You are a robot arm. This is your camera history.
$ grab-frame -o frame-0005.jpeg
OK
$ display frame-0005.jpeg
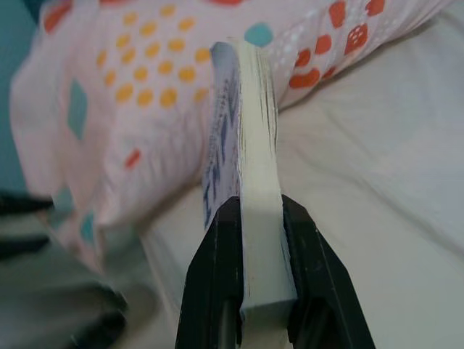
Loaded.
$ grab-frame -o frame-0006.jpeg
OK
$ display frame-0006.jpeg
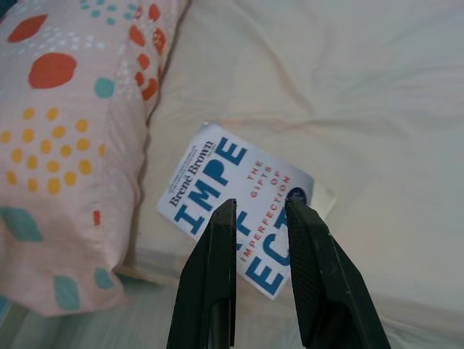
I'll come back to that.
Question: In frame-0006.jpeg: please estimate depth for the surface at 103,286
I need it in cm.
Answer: approximately 34.8 cm

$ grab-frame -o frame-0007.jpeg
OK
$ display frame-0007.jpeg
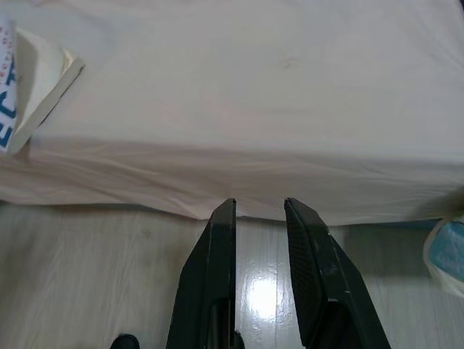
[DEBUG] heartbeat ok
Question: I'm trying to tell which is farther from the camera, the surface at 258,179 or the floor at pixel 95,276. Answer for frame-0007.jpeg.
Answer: the floor at pixel 95,276

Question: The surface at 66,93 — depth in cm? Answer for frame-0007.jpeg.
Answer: approximately 37.6 cm

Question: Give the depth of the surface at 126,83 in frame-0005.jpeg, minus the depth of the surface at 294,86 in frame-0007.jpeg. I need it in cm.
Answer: -12.6 cm

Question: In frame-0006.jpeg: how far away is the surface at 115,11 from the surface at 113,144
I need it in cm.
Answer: approximately 21.4 cm

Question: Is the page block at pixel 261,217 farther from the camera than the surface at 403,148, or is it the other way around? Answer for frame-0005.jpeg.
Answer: the surface at 403,148

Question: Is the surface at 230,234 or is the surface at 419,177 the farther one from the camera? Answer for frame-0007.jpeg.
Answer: the surface at 419,177

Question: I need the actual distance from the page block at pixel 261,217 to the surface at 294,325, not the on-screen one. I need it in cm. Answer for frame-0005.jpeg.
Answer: approximately 2.7 cm

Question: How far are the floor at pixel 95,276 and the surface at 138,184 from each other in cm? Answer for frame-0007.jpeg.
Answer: approximately 38.8 cm

